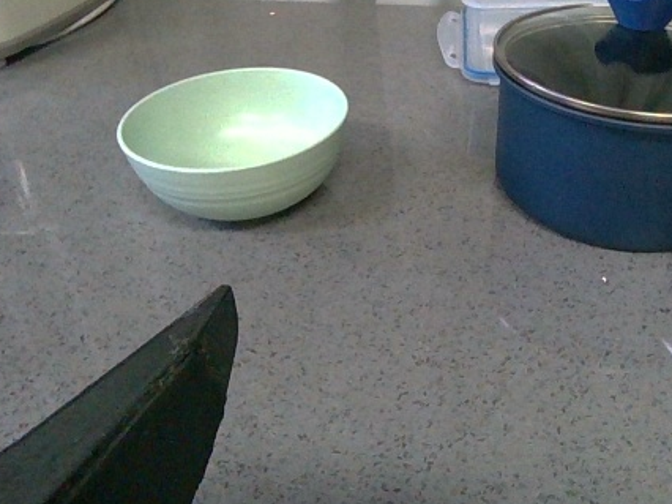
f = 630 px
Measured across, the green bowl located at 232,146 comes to 12.2 centimeters.
